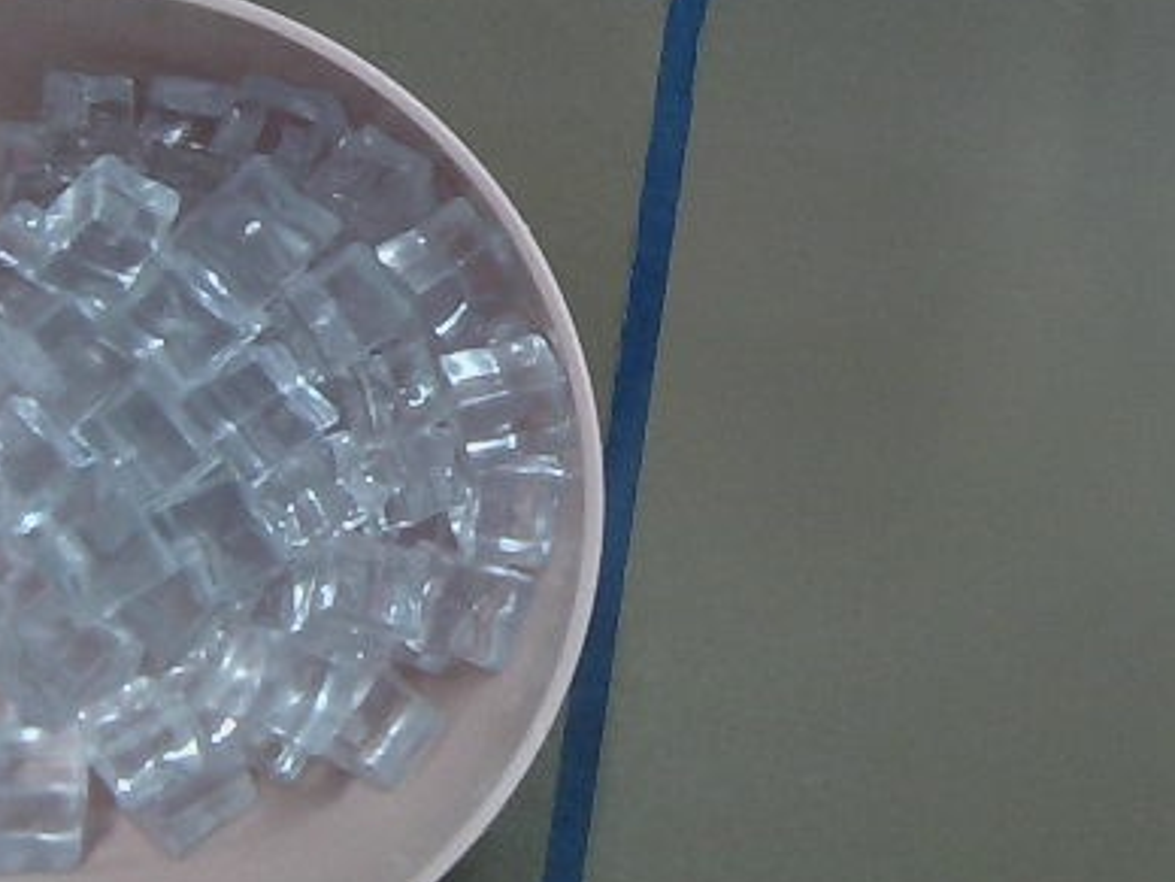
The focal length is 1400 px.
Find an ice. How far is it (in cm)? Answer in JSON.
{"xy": [37, 768], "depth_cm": 30.9}
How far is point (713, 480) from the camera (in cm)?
36.8
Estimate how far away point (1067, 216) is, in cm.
37.1
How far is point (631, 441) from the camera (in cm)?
36.7
